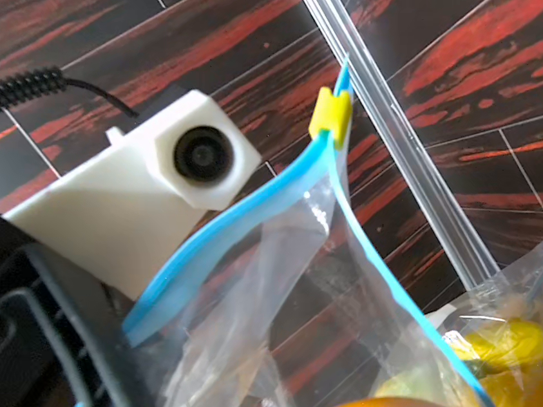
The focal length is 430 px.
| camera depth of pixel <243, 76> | 67.9 centimetres |
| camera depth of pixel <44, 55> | 65.4 centimetres |
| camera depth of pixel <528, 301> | 35.6 centimetres |
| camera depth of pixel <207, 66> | 67.4 centimetres |
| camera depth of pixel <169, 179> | 16.6 centimetres |
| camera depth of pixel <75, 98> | 65.7 centimetres |
